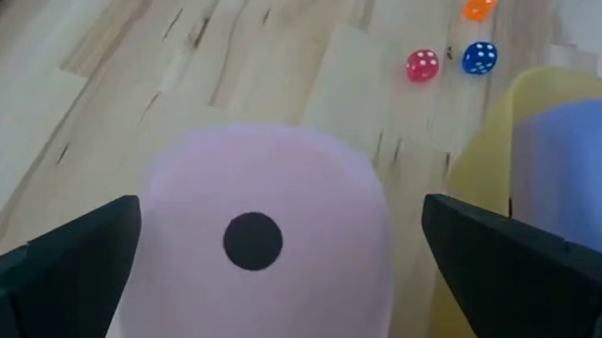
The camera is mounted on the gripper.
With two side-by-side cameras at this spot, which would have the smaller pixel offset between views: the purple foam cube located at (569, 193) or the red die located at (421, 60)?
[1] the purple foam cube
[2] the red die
2
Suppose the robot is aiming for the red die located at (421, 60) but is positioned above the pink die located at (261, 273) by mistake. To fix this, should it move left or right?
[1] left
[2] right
2
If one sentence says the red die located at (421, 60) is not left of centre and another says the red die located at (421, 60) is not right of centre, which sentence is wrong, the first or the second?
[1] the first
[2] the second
2
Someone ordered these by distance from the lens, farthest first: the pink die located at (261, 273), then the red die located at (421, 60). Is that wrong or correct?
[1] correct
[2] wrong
2
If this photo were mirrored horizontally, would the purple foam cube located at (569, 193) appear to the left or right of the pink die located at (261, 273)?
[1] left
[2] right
1
